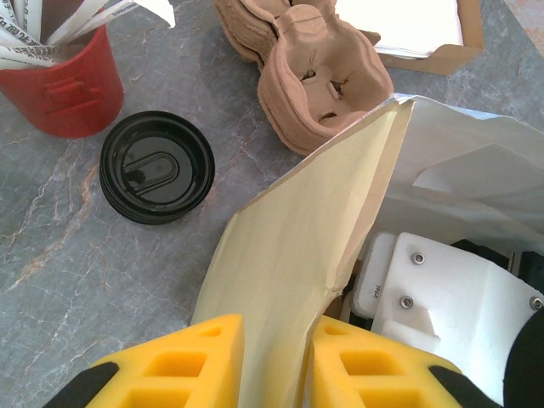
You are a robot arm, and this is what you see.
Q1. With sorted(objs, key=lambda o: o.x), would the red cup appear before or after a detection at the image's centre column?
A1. before

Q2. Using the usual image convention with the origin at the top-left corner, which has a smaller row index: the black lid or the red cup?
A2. the red cup

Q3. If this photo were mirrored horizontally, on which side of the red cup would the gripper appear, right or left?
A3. left

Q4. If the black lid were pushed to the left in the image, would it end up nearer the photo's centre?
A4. no

